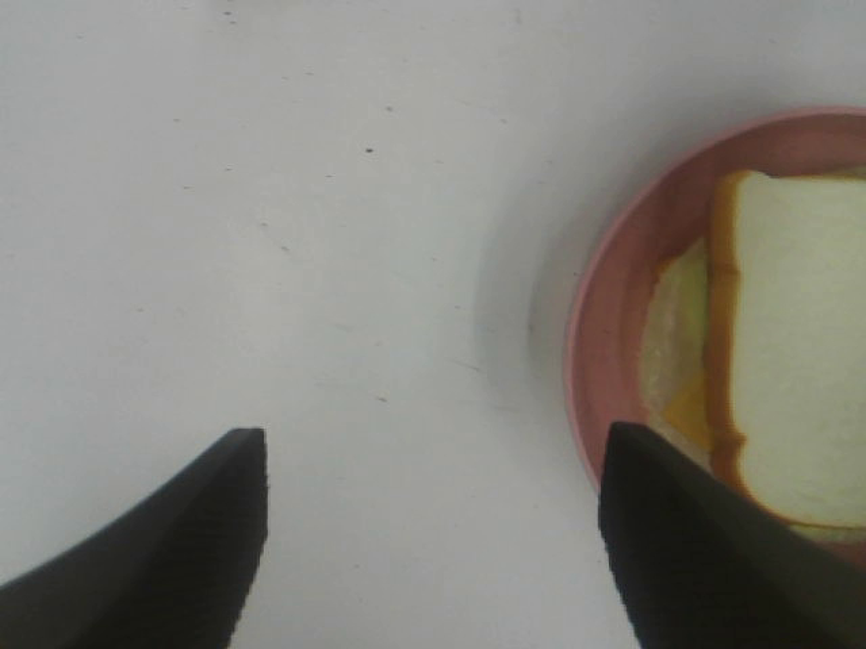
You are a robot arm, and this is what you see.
The left/right gap between the gripper fingers and the pink plate @ (x=589, y=367) measures 70mm to the right.
The remaining forward travel before the fingers are even with the pink plate @ (x=589, y=367) is 157mm.
The side offset from the fingertips to the sandwich @ (x=799, y=352) works out to 134mm to the right.
